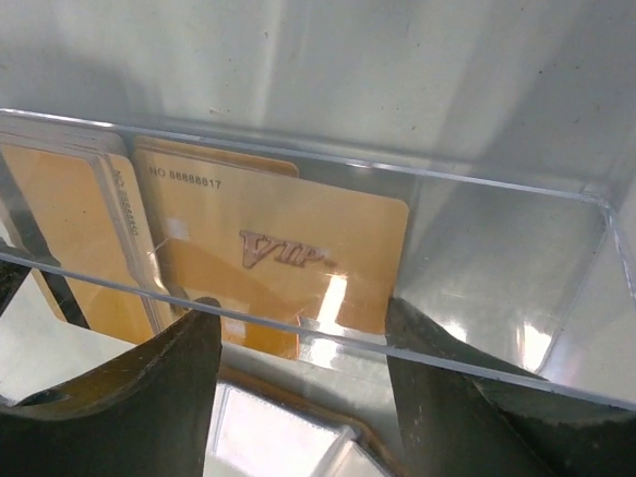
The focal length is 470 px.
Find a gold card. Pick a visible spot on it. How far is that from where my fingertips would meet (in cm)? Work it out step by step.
Where the fingertips would meet: pixel (302, 310), depth ≈ 14.9 cm
Gold card: pixel (278, 243), depth ≈ 14.3 cm
Ahead = object depth - fingertip depth = 14.3 - 14.9 = -0.6 cm
Right of the fingertips ≈ -0.7 cm
Down from the fingertips ≈ -2.1 cm
Straight-line distance = √(ahead² + right² + down²) = √((-0.6)² + (-0.7)² + (-2.1)²) = 2.3 cm
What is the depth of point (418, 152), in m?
0.12
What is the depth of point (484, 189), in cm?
11.9
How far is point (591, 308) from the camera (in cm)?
13.1
